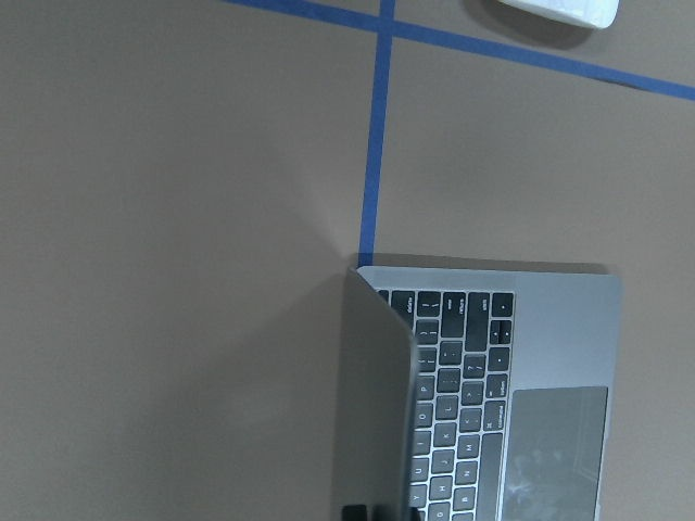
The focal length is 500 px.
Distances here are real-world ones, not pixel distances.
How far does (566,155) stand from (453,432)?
21.2 centimetres

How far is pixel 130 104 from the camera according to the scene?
280 millimetres

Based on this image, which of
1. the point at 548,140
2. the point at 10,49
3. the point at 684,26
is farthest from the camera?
the point at 684,26

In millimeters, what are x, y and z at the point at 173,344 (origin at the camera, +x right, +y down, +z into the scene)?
(-102, 48, 296)

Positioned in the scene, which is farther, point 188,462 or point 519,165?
point 519,165

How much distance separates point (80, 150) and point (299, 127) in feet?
0.402

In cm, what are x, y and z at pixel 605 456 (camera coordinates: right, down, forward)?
(20.1, 15.1, 39.1)

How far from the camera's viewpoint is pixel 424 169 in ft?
1.090

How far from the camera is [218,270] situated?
0.984 ft

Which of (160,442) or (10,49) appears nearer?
(10,49)

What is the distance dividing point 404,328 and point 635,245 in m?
0.279

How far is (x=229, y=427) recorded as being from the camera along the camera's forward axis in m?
0.309

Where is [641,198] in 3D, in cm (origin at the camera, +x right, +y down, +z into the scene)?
(22.4, -4.9, 38.4)

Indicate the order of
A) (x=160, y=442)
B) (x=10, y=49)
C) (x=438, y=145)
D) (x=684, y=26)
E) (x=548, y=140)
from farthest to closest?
(x=684, y=26), (x=548, y=140), (x=438, y=145), (x=160, y=442), (x=10, y=49)

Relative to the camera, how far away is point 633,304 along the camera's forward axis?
15.32 inches

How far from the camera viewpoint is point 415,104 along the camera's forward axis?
32.7 cm

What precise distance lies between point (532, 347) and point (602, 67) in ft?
0.685

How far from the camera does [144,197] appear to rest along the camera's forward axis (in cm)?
28.5

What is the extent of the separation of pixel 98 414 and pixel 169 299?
0.251 feet

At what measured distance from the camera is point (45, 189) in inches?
10.67

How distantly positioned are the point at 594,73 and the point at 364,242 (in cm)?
21.2

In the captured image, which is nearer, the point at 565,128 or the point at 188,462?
the point at 188,462

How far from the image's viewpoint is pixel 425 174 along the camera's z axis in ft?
1.091
